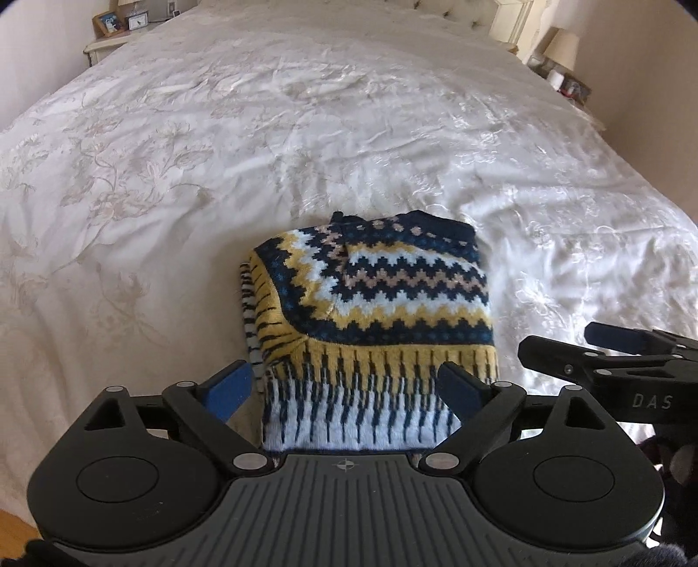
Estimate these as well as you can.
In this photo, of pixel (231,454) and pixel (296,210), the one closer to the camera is pixel (231,454).
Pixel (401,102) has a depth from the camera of 47.5 cm.
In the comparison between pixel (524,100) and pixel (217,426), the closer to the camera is pixel (217,426).
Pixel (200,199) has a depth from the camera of 30.9 cm.
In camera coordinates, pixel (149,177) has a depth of 31.4 cm.
